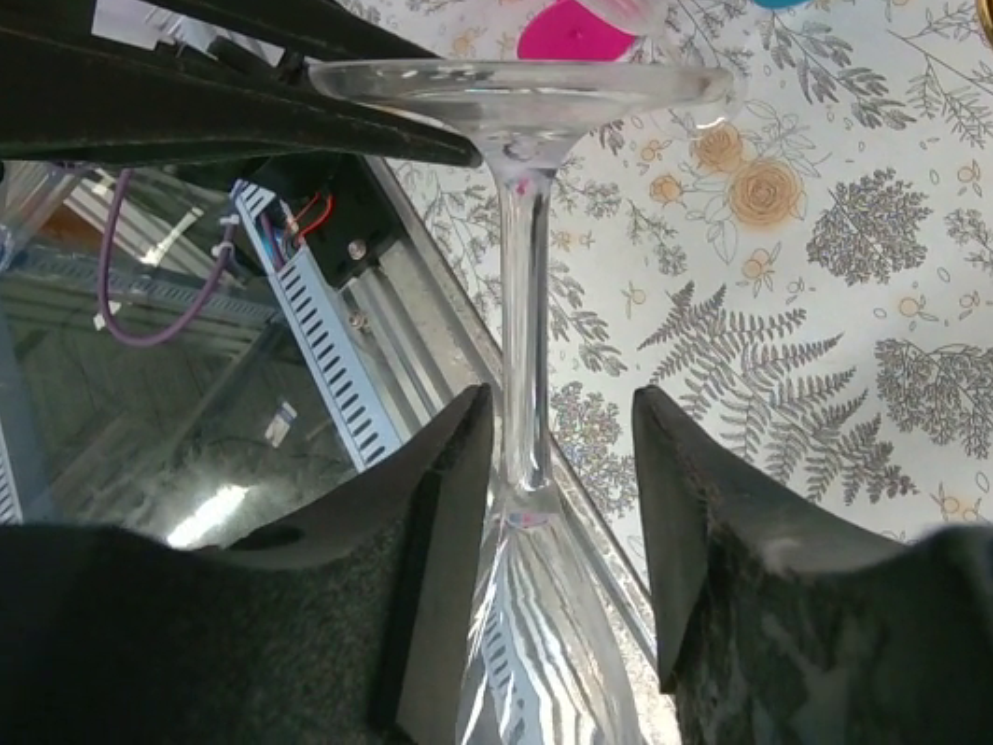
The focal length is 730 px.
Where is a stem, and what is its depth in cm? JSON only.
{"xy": [525, 189], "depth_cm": 12.7}
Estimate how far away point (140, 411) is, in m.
0.601
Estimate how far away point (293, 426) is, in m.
0.525
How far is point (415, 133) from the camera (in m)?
0.116
